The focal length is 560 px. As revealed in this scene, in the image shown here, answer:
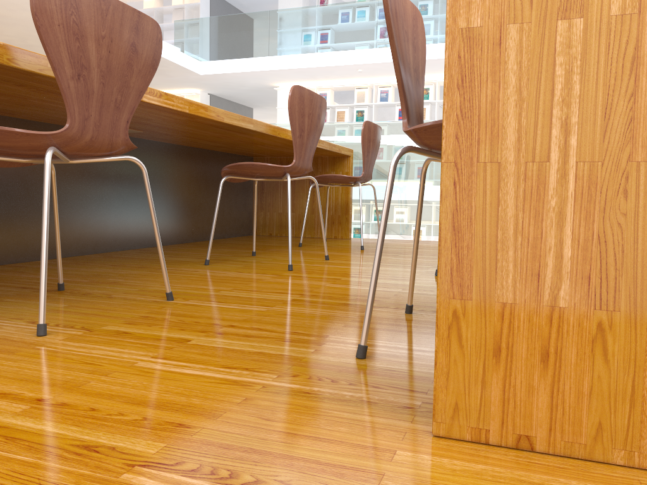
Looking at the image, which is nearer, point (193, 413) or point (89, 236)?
point (193, 413)

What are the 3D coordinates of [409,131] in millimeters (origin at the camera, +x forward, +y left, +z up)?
(956, -146, 189)

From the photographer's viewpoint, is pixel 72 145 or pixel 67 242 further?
pixel 67 242

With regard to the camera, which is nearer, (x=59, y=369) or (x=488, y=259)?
(x=488, y=259)

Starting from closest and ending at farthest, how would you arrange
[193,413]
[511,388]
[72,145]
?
[511,388], [193,413], [72,145]

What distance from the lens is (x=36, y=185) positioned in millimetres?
2237

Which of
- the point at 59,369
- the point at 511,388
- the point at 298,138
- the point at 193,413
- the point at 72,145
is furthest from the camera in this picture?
the point at 298,138

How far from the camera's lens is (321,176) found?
308cm

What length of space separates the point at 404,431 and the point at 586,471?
0.19 metres

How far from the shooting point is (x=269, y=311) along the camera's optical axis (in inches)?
52.4

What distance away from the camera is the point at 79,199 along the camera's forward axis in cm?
245

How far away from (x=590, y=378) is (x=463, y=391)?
0.43 feet

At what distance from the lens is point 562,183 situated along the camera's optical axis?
0.58m

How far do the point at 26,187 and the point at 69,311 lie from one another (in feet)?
3.72

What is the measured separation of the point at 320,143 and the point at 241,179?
2.96 feet

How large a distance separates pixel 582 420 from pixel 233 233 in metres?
3.30

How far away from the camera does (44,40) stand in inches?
42.0

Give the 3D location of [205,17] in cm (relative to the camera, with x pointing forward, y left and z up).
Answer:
(954, 201, 382)

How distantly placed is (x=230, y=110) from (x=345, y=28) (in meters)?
4.08

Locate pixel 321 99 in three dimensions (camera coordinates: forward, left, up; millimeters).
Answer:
(2301, 9, 588)

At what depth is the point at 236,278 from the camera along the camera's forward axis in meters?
1.87

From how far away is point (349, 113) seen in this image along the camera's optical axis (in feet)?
32.7

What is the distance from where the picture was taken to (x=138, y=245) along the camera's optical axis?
2837 millimetres
